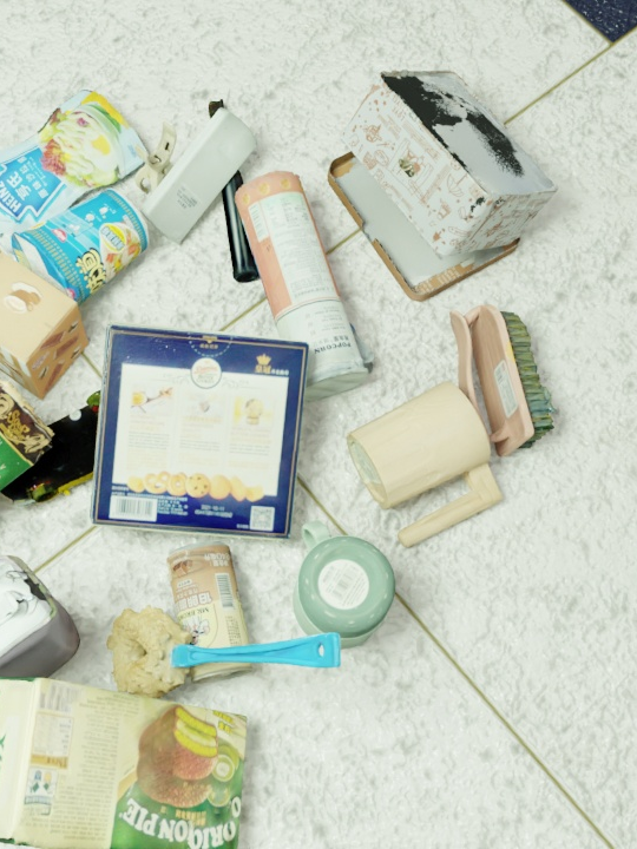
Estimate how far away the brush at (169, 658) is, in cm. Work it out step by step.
Edge pixels: (110, 651), (340, 651)
Physical span across the line of sight ≈ 18.7 cm
Span in pixels = 340 - 110 = 230 px
Focal length ≈ 1080 px
Distance from the camera = focal length × physical span / span in pixels = 1080 × 18.7 / 230 = 87.8 cm
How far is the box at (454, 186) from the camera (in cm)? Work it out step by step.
Edge pixels: (377, 79), (513, 250)
Physical span across the line of sight ≈ 21.7 cm
Span in pixels = √((513 - 377)² + (250 - 79)²) = 218 px
Distance from the camera = focal length × physical span / span in pixels = 1080 × 21.7 / 218 = 107.5 cm
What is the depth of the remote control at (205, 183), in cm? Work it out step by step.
Edge pixels: (242, 120), (156, 228)
Physical span across the line of sight ≈ 13.8 cm
Span in pixels = √((242 - 156)² + (228 - 120)²) = 138 px
Distance from the camera = focal length × physical span / span in pixels = 1080 × 13.8 / 138 = 108.0 cm
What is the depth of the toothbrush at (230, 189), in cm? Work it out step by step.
Edge pixels: (219, 99), (247, 282)
Physical span across the line of sight ≈ 19.0 cm
Span in pixels = √((247 - 219)² + (282 - 99)²) = 185 px
Distance from the camera = focal length × physical span / span in pixels = 1080 × 19.0 / 185 = 110.9 cm
